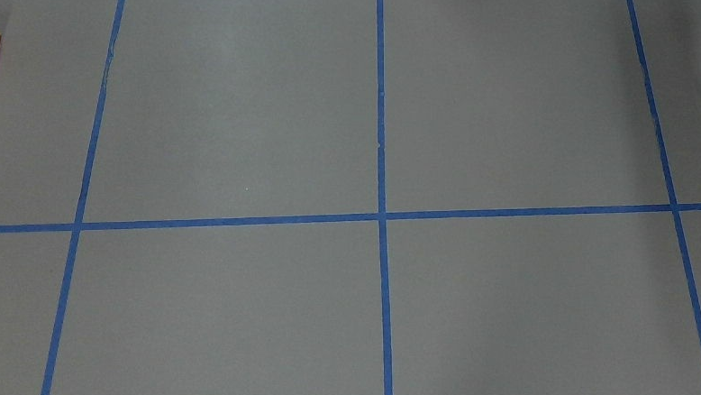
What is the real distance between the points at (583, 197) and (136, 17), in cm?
70.8
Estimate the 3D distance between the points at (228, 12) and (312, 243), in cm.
39.4
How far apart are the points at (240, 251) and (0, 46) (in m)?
0.486
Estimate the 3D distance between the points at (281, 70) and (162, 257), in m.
0.305
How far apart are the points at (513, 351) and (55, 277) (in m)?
0.580
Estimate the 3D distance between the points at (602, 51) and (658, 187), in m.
0.226
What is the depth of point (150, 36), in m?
0.929
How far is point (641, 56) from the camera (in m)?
0.965
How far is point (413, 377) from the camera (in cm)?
75.4
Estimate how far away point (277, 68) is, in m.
0.918
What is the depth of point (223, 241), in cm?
81.1
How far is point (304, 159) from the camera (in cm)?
86.2
